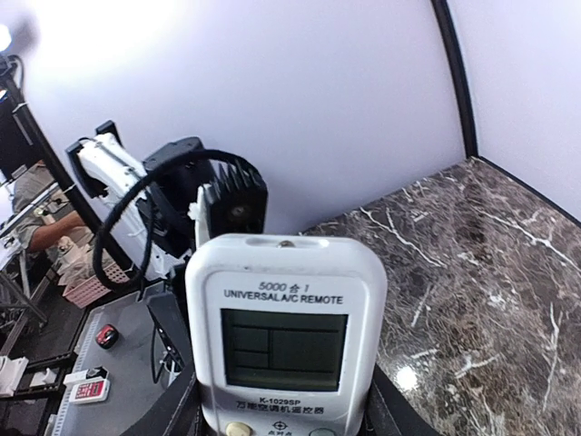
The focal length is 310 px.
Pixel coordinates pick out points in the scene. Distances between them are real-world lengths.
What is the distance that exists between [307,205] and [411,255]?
0.30 m

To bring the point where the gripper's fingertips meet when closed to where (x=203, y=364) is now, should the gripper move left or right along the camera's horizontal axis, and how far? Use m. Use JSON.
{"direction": "left", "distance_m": 0.022}

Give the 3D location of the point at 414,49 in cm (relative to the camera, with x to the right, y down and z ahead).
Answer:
(31.2, -39.8, 61.5)

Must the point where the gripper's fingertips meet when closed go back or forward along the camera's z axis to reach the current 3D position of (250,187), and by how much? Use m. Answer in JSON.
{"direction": "forward", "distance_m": 0.088}

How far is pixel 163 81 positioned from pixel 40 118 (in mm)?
342

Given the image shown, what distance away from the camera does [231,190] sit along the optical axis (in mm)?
177

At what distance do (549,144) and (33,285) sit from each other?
423.0cm

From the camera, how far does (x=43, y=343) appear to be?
7.147ft

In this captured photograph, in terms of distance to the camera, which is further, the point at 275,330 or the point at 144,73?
the point at 144,73

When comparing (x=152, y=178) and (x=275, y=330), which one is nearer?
(x=275, y=330)

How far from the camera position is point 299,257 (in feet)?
0.24

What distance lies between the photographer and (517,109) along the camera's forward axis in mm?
501

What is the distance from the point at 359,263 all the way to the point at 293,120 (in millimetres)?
641

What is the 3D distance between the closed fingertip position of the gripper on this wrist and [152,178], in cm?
21.4

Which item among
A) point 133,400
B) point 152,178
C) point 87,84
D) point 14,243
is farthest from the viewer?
point 14,243

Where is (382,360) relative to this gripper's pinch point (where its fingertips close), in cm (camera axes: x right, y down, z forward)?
(14.8, 15.6, 31.7)

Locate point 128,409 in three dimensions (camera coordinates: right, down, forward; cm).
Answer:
(-30.7, 38.0, 49.1)

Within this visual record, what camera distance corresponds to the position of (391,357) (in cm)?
40.7

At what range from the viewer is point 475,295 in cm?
41.9

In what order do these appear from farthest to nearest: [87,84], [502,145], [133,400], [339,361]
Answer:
[502,145]
[87,84]
[133,400]
[339,361]

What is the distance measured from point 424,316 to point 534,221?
0.30 meters

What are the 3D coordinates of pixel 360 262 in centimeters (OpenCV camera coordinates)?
(1.9, 1.0, 7.2)

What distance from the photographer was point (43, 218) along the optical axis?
836mm

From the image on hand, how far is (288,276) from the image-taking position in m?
0.07

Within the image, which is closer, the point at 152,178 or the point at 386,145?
the point at 152,178

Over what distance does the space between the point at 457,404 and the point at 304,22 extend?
2.366ft

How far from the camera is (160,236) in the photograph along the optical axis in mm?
324
